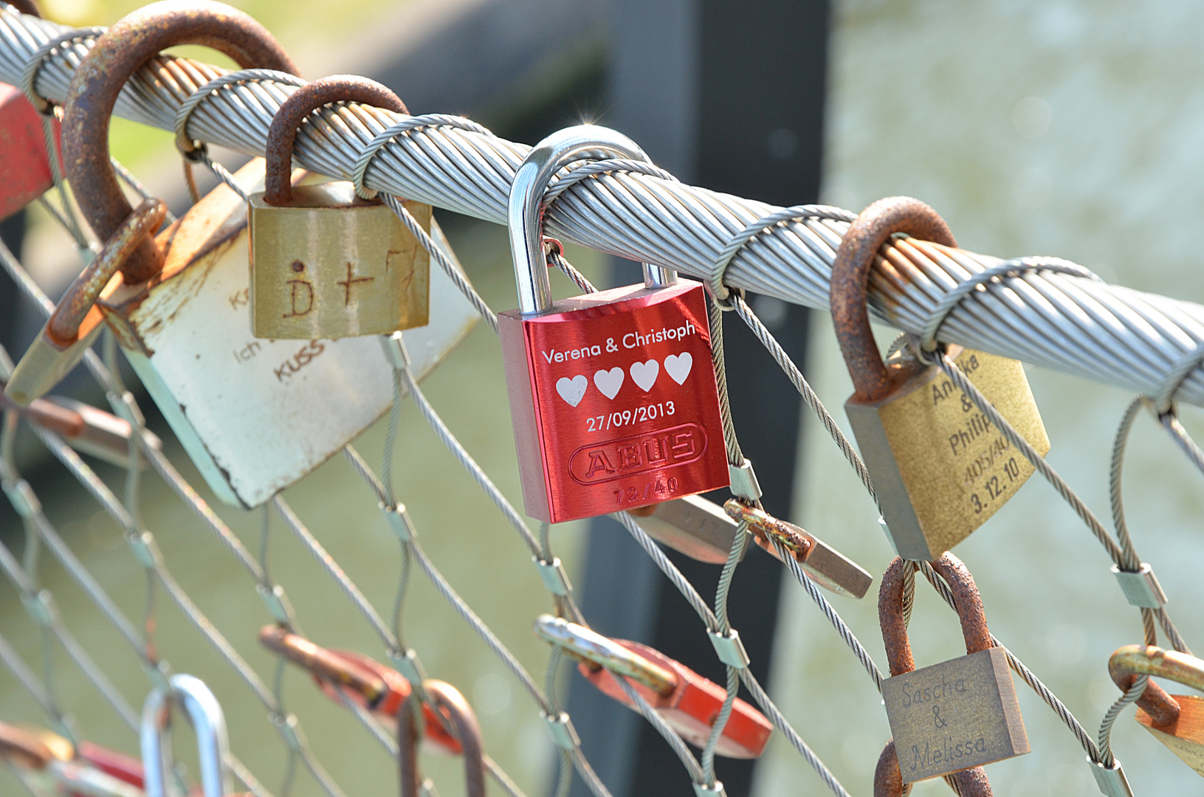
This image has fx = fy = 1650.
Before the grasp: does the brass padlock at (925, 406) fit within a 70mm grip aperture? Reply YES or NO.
YES
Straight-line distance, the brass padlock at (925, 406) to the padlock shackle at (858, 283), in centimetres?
2.7cm
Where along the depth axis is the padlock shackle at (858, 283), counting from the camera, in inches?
11.7in
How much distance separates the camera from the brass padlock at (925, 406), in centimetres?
30.5cm
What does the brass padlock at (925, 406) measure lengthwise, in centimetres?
6.4cm
